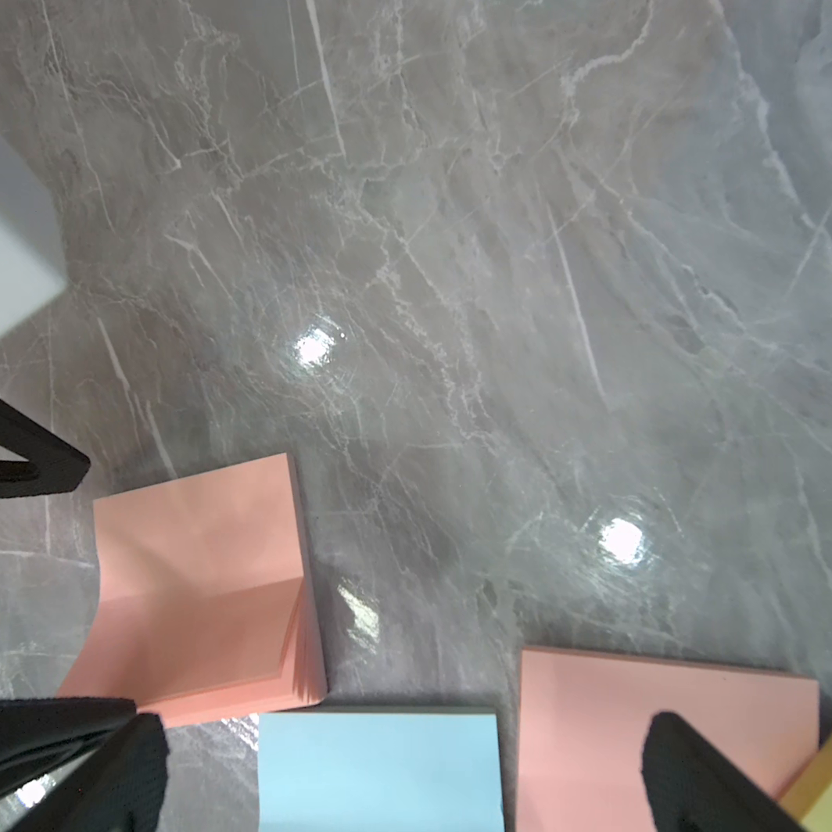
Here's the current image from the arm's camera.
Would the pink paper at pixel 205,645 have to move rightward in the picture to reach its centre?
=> yes
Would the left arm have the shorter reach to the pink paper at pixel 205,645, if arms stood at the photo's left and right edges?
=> yes
